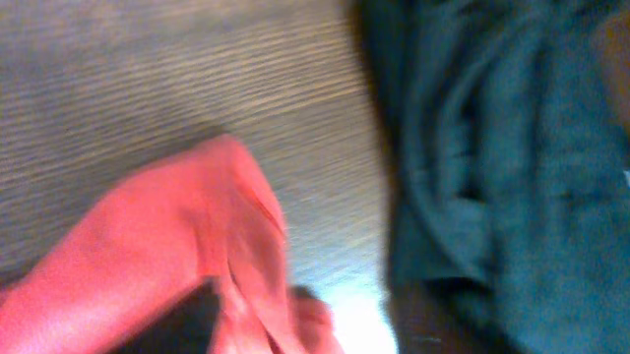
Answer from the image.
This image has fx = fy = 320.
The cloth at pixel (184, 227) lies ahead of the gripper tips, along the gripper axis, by 3 centimeters.
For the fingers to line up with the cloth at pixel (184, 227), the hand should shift 5 centimeters left.
